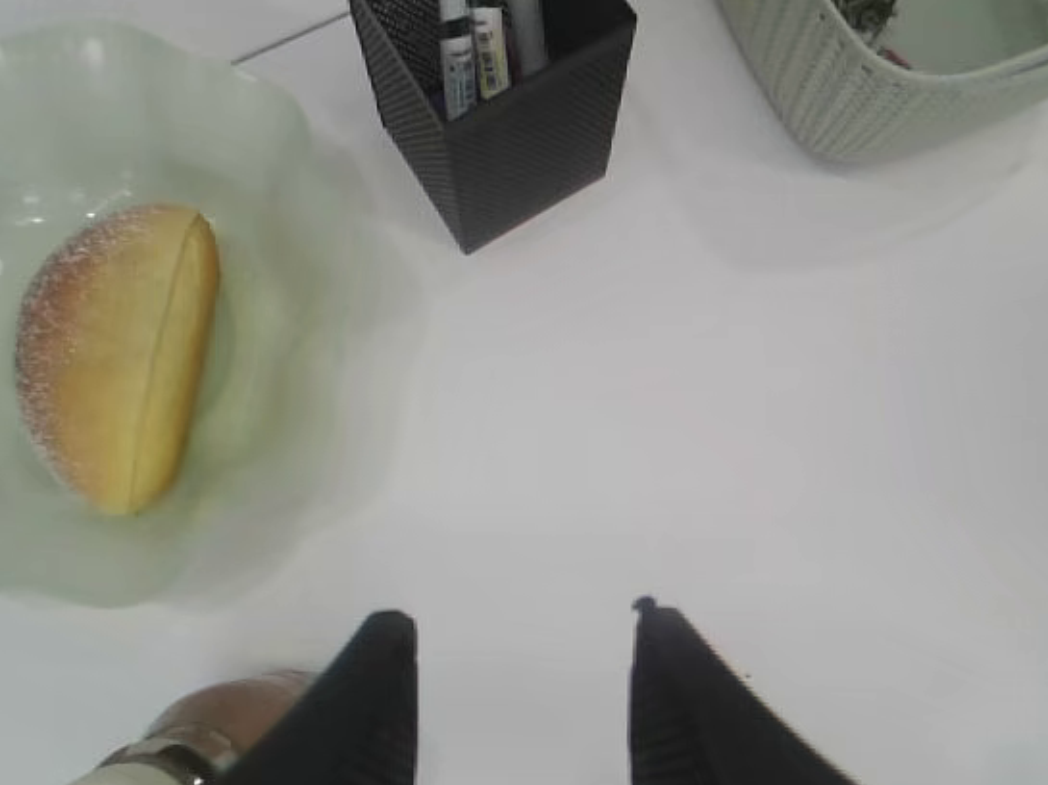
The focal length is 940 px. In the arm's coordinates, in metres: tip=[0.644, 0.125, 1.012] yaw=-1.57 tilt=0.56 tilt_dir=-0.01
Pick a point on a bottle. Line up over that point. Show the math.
Bottle: pixel (154, 776)
Where the gripper would land: (512, 632)
Gap right in the picture ≈ -0.094 m
Gap up in the picture ≈ -0.035 m
Picture right, in the arm's axes = (cos(yaw), sin(yaw)) = (cos(-1.57), sin(-1.57)) = (0.001, -1.000)
Picture up, in the arm's axes = (-sin(yaw), cos(yaw)) = (1.000, 0.001)
Move = gap right × picture right + gap up × picture up = -0.094 × (0.001, -1.000) + (-0.035) × (1.000, 0.001) = (-0.035, 0.094) m
New position = tip + move = (0.644, 0.125) + (-0.035, 0.094) = (0.609, 0.219) m
Length of the move = √((-0.035)² + 0.094²) = 0.100 m
Already lined up (within 0.02 m)? 0.100 ≥ 0.02, so no
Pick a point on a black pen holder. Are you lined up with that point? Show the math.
Black pen holder: pixel (497, 166)
Where the gripper would land: (512, 632)
Gap right in the picture ≈ -0.007 m
Gap up in the picture ≈ 0.158 m
Picture right, in the arm's axes = (cos(yaw), sin(yaw)) = (cos(-1.57), sin(-1.57)) = (0.001, -1.000)
Picture up, in the arm's axes = (-sin(yaw), cos(yaw)) = (1.000, 0.001)
Move = gap right × picture right + gap up × picture up = -0.007 × (0.001, -1.000) + 0.158 × (1.000, 0.001) = (0.158, 0.007) m
New position = tip + move = (0.644, 0.125) + (0.158, 0.007) = (0.802, 0.132) m
Length of the move = √(0.158² + 0.007²) = 0.158 m
Lined up (within 0.02 m)? 0.158 ≥ 0.02, so no
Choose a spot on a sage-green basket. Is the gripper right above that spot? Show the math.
Sage-green basket: pixel (850, 104)
Where the gripper would land: (512, 632)
Gap right in the picture ≈ 0.116 m
Gap up in the picture ≈ 0.182 m
Picture right, in the arm's axes = (cos(yaw), sin(yaw)) = (cos(-1.57), sin(-1.57)) = (0.001, -1.000)
Picture up, in the arm's axes = (-sin(yaw), cos(yaw)) = (1.000, 0.001)
Move = gap right × picture right + gap up × picture up = 0.116 × (0.001, -1.000) + 0.182 × (1.000, 0.001) = (0.182, -0.116) m
New position = tip + move = (0.644, 0.125) + (0.182, -0.116) = (0.826, 0.009) m
Length of the move = √(0.182² + (-0.116)²) = 0.216 m
Lined up (within 0.02 m)? 0.216 ≥ 0.02, so no
